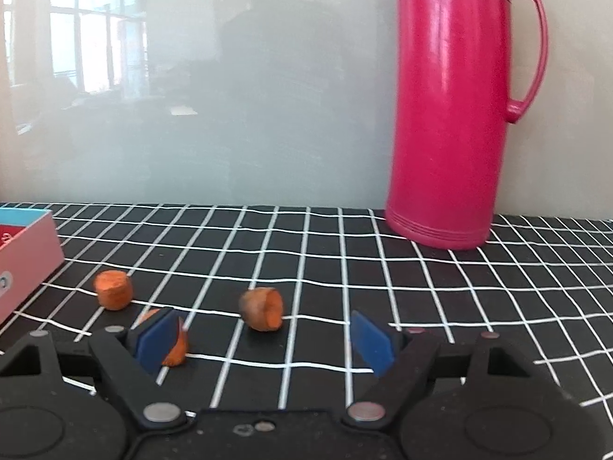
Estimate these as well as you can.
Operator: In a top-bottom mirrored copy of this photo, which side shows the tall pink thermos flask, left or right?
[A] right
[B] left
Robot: A
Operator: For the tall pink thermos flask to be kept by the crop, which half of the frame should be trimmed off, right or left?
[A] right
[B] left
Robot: B
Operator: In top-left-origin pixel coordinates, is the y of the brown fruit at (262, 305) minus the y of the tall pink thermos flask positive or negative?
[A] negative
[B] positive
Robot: B
